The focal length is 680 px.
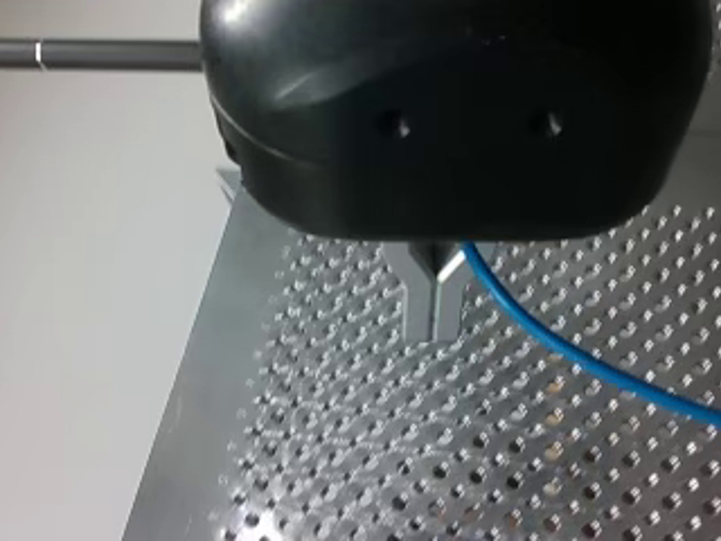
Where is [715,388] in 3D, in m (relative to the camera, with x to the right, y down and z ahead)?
(0.198, 0.066, 0.376)

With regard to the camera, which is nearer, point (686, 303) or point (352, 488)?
point (352, 488)

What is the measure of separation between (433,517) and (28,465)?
253 mm

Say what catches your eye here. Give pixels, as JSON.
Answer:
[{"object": "blue cable", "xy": [629, 384]}]

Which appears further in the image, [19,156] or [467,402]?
[19,156]

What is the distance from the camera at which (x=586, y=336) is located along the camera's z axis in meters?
0.404

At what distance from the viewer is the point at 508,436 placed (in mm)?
380

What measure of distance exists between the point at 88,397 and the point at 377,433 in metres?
0.193

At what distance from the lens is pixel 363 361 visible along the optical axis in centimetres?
41.8

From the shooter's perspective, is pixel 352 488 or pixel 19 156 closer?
pixel 352 488

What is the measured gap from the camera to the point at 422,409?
396 millimetres

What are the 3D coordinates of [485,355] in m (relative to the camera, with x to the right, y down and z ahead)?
(0.075, 0.051, 0.408)

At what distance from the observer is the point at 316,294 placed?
44.9 centimetres

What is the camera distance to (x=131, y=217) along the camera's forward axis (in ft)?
1.786

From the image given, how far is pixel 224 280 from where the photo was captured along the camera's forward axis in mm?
467

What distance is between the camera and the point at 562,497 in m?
0.358

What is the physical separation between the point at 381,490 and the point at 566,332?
0.144 metres

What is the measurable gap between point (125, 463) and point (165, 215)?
0.202 meters
